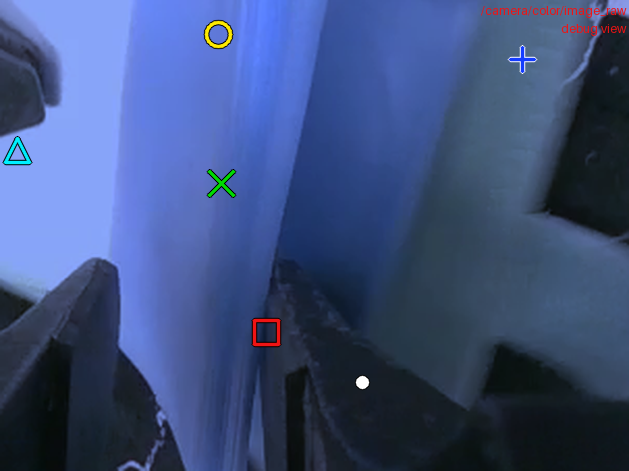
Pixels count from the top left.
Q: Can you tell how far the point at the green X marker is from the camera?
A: Roughly 0.151 meters.
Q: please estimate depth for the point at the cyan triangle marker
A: Estimated at 0.196 meters.
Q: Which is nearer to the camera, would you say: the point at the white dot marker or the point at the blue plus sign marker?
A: The point at the white dot marker is nearer the lens.
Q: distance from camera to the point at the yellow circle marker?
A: That's 0.145 meters.
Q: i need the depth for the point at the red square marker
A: Its depth is about 0.153 meters.
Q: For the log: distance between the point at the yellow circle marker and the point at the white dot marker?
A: It's about 0.074 meters.
